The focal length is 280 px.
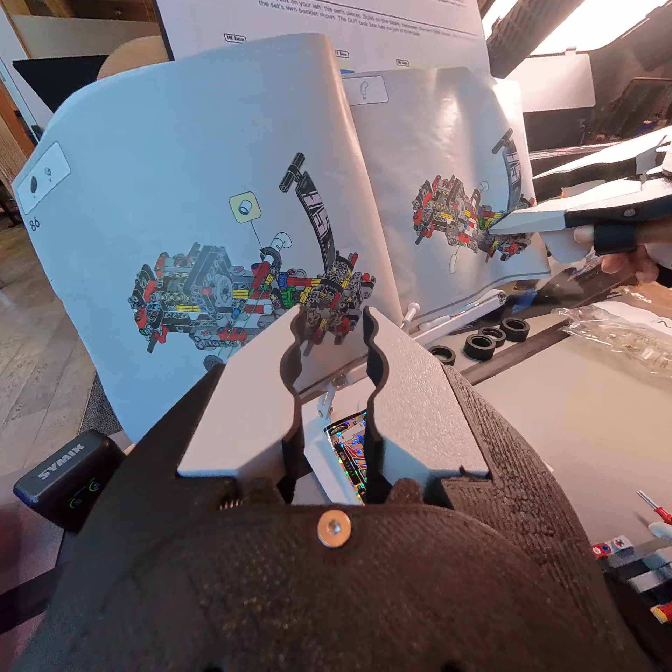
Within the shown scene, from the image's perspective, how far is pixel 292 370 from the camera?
4.04 inches

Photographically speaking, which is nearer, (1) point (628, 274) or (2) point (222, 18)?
(2) point (222, 18)

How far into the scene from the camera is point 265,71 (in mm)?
155

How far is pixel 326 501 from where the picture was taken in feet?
0.962

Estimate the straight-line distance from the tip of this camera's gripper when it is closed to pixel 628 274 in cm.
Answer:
65.5

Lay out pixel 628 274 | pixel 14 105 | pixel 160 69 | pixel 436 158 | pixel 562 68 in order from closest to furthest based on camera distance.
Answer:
pixel 160 69, pixel 436 158, pixel 562 68, pixel 628 274, pixel 14 105

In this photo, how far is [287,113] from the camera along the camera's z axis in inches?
6.36

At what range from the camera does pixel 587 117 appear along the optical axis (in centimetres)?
43.0

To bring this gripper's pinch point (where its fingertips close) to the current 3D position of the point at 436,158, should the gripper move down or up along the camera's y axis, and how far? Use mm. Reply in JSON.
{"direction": "up", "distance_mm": 131}

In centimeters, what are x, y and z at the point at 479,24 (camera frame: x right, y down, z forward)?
(13.4, -29.1, 26.4)

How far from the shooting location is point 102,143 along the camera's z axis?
0.144 m

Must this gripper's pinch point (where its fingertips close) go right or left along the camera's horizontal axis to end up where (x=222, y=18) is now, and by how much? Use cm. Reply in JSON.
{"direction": "left", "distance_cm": 6.8}

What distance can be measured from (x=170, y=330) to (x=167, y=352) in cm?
1.4

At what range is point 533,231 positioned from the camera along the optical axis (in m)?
0.241

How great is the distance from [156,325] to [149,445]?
11.8cm

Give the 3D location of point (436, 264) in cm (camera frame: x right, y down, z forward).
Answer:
(8.6, -6.1, 24.0)

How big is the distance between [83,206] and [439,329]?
24.7 cm

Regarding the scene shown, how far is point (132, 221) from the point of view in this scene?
0.500 feet

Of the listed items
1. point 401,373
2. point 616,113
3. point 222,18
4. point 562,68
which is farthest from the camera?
point 616,113

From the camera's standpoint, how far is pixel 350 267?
0.188 m

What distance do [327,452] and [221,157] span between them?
299 mm

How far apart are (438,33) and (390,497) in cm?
35.3

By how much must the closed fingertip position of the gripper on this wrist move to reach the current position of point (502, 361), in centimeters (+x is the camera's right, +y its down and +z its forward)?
(25.8, 5.4, 28.5)

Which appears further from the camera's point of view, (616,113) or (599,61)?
(616,113)

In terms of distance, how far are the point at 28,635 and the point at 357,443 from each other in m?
0.313

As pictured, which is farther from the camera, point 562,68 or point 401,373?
point 562,68

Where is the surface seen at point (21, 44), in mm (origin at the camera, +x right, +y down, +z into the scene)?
(-2302, -2128, 2062)
